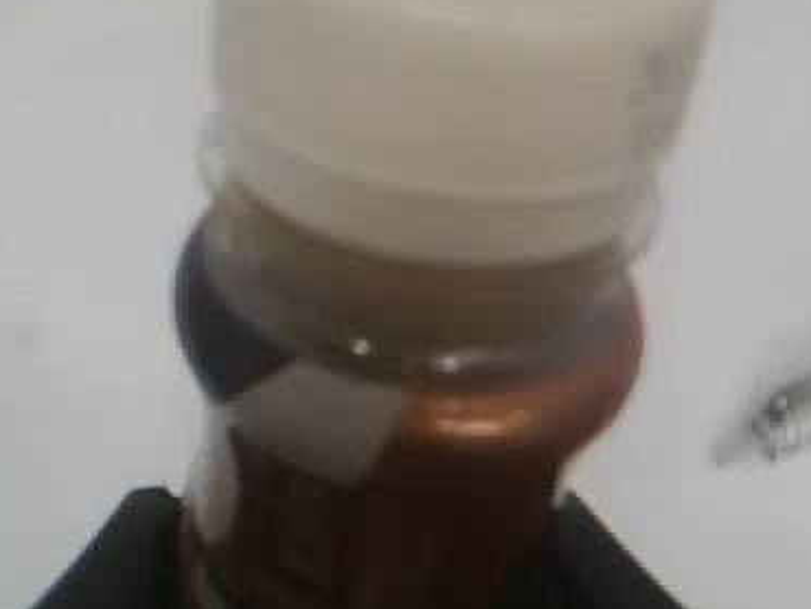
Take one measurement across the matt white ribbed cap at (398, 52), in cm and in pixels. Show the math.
Real span ≈ 12.9 cm
Edge pixels: (215, 42), (694, 70)
Apparent span = √((694 − 215)² + (70 − 42)²) = 480 px
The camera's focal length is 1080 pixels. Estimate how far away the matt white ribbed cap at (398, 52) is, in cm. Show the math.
Depth = focal length × real span ÷ apparent span = 1080 × 12.9 ÷ 480 = 29.0 cm
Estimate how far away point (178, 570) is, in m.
0.104
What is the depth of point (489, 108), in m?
0.272
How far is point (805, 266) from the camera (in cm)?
28.8
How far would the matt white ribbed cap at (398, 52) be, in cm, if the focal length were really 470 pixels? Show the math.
Depth = focal length × real span ÷ apparent span = 470 × 12.9 ÷ 480 = 12.6 cm
